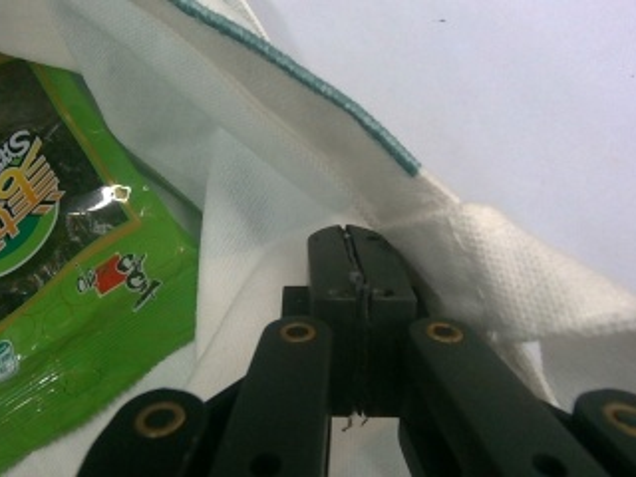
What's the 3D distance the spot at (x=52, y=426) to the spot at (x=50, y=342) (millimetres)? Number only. 30
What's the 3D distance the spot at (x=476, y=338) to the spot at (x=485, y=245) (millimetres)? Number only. 18
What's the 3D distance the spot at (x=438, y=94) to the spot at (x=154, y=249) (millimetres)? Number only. 140
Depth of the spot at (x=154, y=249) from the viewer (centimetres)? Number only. 14.2
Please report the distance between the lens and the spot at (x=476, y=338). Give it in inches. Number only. 2.8
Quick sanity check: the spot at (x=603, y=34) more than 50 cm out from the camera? Nope.
